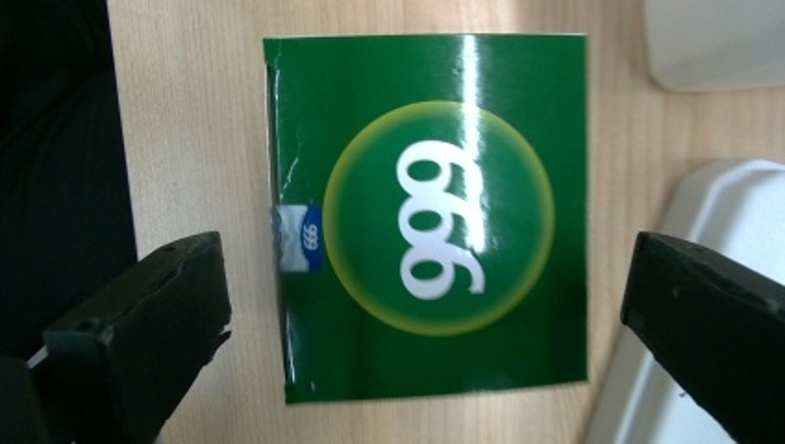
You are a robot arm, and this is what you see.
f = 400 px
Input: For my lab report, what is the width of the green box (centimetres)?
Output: approx. 7.3 cm
